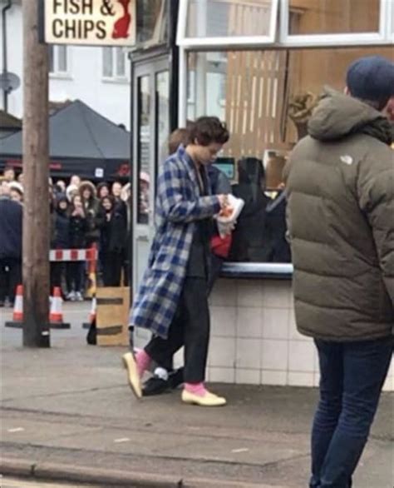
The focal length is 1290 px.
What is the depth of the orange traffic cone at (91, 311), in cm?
1330.1
